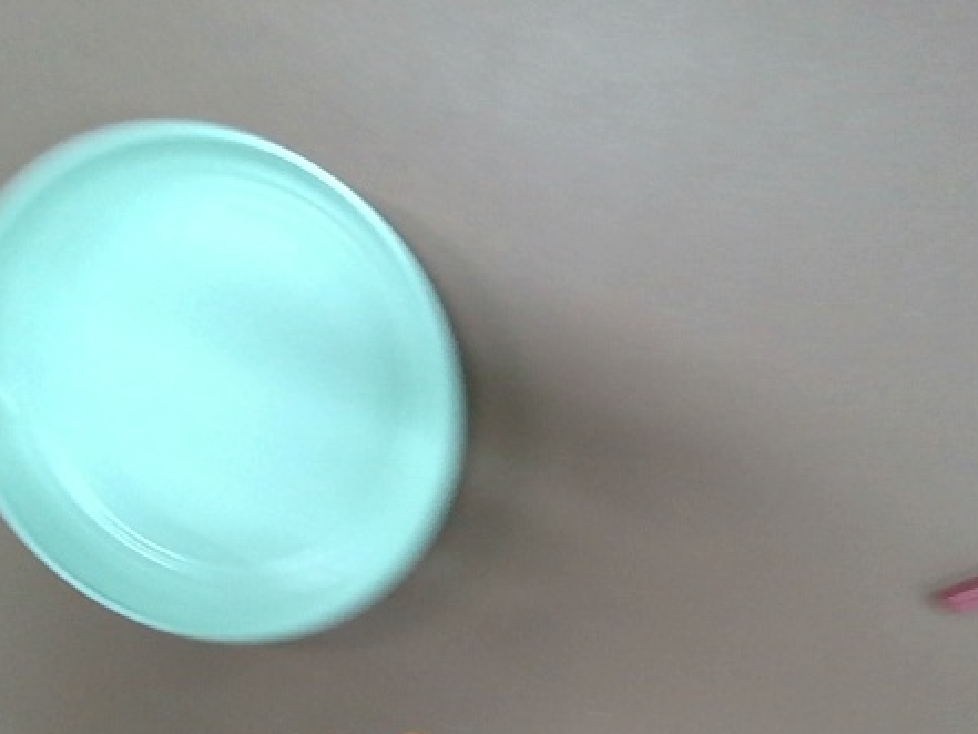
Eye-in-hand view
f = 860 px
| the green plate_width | 201 mm |
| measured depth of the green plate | 344 mm |
